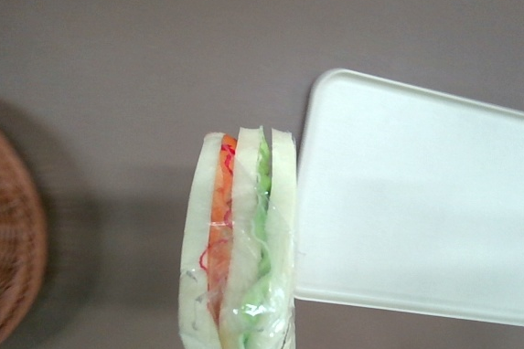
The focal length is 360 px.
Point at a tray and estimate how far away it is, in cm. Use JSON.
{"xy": [433, 196], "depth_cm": 43.0}
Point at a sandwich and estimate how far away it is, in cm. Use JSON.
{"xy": [239, 261], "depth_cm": 14.0}
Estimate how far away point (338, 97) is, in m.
0.394
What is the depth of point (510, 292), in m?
0.469
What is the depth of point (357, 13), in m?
0.385
